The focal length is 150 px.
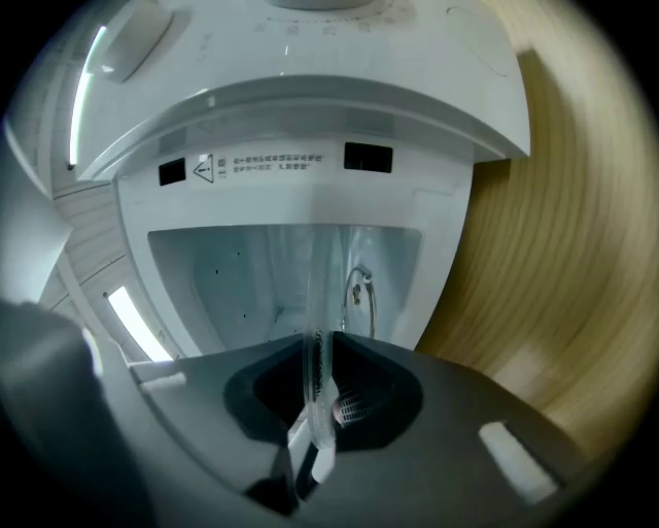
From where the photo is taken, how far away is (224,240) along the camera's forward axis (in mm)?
203

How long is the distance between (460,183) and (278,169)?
0.094 metres

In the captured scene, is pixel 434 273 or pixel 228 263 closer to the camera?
pixel 434 273

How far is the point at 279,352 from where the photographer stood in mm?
72

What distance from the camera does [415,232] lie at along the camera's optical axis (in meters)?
0.082

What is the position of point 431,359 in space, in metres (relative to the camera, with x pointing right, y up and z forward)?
(0.053, -0.051, 0.065)

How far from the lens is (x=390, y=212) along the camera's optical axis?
0.071m

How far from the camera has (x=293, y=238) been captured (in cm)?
34.3

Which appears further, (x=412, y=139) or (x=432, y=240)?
(x=432, y=240)

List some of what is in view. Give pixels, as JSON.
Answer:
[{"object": "cavity floor", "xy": [360, 293]}]

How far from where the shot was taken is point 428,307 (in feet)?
0.327

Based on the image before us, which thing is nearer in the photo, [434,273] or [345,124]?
[345,124]

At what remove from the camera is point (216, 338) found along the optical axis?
14.6 centimetres

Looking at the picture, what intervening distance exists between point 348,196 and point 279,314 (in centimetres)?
39.8

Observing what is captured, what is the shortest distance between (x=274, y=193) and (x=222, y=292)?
7.94 inches

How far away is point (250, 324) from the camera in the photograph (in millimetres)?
278

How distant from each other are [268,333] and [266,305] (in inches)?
2.61

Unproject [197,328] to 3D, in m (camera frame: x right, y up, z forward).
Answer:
(-0.128, -0.065, 0.115)
